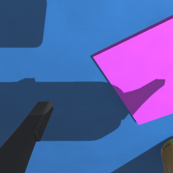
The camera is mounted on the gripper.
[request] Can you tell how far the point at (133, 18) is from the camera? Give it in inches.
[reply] Around 5.4 inches
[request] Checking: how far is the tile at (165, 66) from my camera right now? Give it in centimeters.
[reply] Around 14.9 centimeters
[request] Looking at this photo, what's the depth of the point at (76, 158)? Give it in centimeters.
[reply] Around 25.3 centimeters
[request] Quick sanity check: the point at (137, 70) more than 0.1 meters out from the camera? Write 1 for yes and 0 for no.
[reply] 1
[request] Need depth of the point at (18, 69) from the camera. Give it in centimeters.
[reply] Around 18.2 centimeters
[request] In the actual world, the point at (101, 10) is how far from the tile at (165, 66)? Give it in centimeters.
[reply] Around 6.8 centimeters
